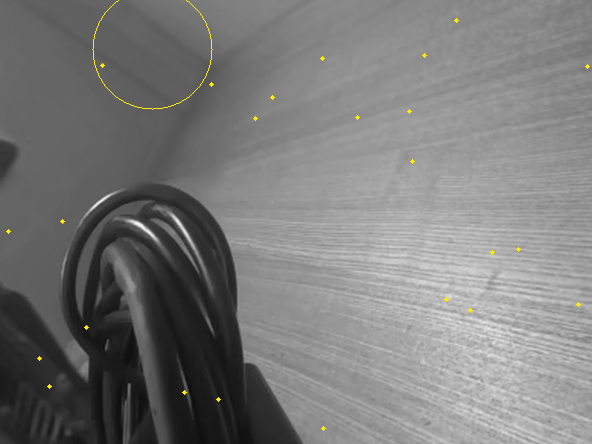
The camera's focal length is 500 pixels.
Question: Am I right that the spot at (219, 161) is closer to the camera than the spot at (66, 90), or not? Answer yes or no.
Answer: Yes.

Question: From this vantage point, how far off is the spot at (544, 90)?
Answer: Approx. 0.319 m.

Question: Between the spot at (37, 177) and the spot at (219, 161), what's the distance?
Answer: Approx. 0.359 m.

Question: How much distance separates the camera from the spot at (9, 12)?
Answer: Approx. 0.764 m.

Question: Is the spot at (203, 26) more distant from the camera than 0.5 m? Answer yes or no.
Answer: Yes.

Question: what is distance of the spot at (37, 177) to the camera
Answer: Approx. 0.788 m.

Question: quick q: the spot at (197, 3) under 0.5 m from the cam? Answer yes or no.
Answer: No.

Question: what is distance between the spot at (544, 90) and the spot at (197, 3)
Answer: Approx. 0.627 m.

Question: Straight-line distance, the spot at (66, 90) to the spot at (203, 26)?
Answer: Approx. 0.266 m.

